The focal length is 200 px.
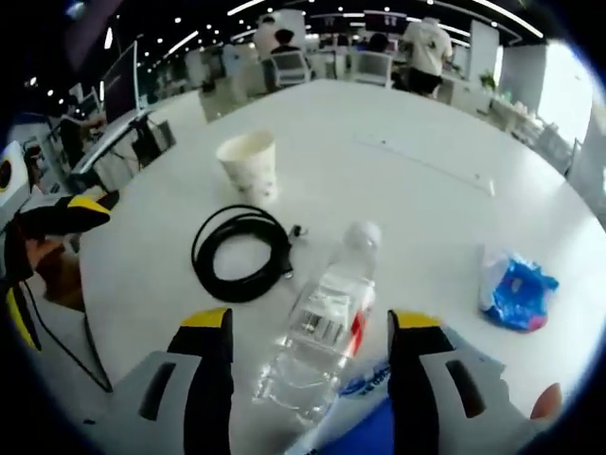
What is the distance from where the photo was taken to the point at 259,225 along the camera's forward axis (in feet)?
0.734

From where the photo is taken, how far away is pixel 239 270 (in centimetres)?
19.6

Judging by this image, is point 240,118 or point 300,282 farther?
point 240,118

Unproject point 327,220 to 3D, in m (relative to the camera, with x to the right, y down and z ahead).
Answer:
(0.023, -0.004, 0.230)

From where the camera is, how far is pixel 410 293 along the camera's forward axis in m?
0.164

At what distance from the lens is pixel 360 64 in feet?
5.492

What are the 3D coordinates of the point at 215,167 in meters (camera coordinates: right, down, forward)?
(-0.171, -0.105, 0.337)

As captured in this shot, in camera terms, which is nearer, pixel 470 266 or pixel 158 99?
pixel 470 266

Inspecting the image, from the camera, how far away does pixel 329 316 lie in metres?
0.112

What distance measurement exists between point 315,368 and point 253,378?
0.227 feet

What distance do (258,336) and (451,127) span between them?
0.642 metres

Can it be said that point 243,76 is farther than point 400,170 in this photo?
Yes

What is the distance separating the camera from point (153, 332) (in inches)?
5.81

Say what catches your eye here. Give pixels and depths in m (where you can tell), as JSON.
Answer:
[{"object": "white table", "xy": [425, 204], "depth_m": 0.234}, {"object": "water bottle", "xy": [327, 322]}, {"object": "blue wrapper", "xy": [515, 289]}, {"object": "cable", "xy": [239, 253]}, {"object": "paper cup", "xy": [248, 163], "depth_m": 0.200}, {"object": "blue-and-white packet", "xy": [362, 414]}]

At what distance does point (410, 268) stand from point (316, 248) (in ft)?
0.327

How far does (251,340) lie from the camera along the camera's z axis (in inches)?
5.88

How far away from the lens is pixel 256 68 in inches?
113.87

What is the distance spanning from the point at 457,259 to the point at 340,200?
0.162 meters
